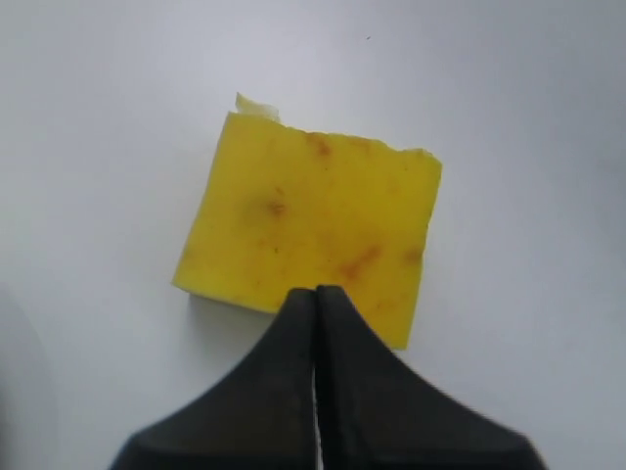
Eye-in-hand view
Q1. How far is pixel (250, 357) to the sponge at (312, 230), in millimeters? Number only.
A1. 161

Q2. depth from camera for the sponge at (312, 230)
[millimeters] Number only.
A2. 242

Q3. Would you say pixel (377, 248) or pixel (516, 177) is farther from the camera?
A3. pixel (516, 177)

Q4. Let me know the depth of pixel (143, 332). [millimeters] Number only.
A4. 281

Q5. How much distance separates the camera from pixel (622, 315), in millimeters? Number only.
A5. 318

